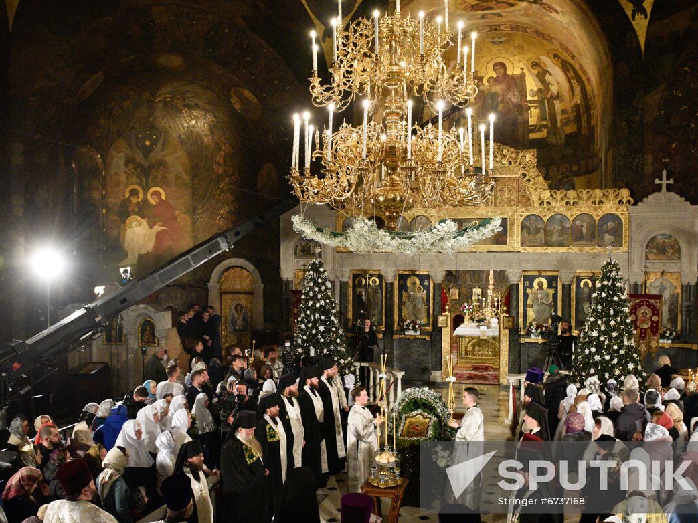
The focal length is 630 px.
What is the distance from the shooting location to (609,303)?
13.3 meters

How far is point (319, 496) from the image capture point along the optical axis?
10142mm

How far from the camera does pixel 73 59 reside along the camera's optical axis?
57.4ft

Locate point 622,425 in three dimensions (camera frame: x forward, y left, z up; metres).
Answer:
(8.96, -4.02, -2.42)

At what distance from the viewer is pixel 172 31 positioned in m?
19.0

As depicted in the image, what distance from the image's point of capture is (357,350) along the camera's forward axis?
17.2m

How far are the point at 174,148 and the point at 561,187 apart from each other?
13871 mm

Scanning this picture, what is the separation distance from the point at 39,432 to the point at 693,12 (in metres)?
17.9

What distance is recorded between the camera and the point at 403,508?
9.54 metres

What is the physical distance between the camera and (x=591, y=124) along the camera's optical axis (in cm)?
2173

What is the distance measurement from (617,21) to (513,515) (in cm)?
1522

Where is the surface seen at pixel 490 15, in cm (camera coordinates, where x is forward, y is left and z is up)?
(2100, -479, 834)

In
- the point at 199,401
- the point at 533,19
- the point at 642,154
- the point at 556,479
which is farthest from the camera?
the point at 533,19

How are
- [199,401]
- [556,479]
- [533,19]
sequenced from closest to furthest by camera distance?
1. [556,479]
2. [199,401]
3. [533,19]

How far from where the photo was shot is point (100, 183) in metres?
20.9

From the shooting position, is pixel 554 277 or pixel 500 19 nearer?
pixel 554 277

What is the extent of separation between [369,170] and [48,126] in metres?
12.6

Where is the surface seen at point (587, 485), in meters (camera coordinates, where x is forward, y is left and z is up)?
(7.70, -3.00, -2.82)

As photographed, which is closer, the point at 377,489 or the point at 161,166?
the point at 377,489

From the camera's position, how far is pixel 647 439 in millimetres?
7771

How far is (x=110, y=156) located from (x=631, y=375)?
17061 mm

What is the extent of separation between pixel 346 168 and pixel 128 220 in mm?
14269
